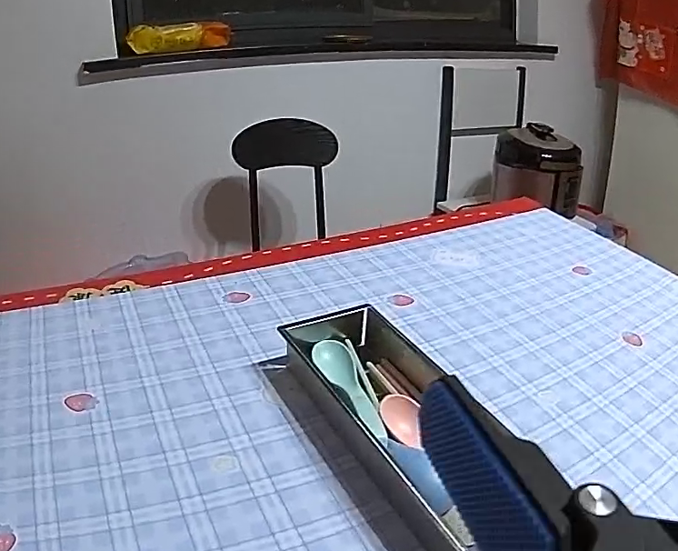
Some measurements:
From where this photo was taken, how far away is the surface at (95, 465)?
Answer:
0.4 m
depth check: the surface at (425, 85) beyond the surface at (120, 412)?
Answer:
yes
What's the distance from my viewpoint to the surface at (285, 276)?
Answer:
0.7 m
